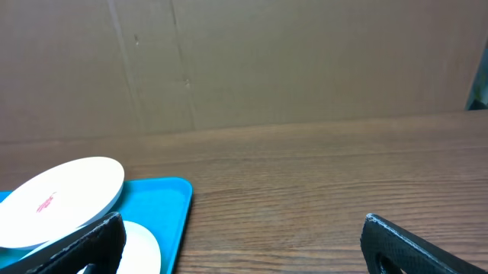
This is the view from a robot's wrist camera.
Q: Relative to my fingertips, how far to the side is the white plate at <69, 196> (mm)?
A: left: 289 mm
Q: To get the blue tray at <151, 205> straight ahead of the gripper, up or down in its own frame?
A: down
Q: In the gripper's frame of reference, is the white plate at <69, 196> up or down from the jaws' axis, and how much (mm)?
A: down: 190 mm
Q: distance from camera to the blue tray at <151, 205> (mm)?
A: 390 mm
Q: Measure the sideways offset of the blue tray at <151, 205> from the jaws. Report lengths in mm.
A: left: 144 mm
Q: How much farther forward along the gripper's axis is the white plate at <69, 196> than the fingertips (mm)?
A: 254 mm
